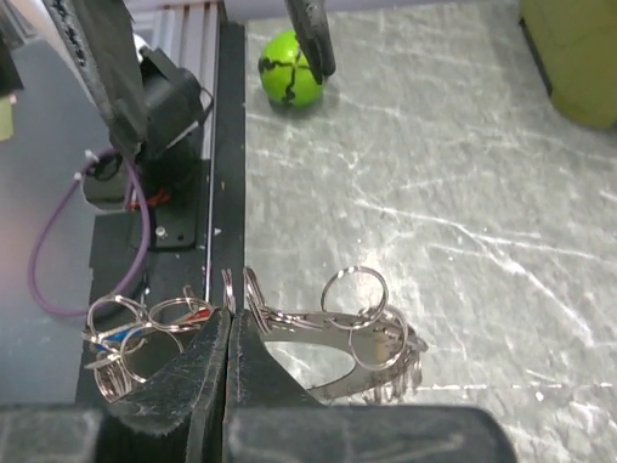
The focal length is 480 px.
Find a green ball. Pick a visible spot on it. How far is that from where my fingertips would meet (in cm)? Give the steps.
Where the fingertips would meet: at (231, 319), depth: about 14.9 cm
Green ball: at (290, 66), depth: about 51.2 cm
Forward = object depth - fingertip depth = 51.2 - 14.9 = 36.3 cm
Right of the fingertips: about 5.1 cm
Down from the fingertips: about -22.7 cm
Straight-line distance = sqrt(forward^2 + right^2 + down^2) = sqrt(36.3^2 + 5.1^2 + (-22.7)^2) = 43.1 cm
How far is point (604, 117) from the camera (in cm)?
49.4
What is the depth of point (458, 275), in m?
0.459
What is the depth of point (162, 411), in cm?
7.4
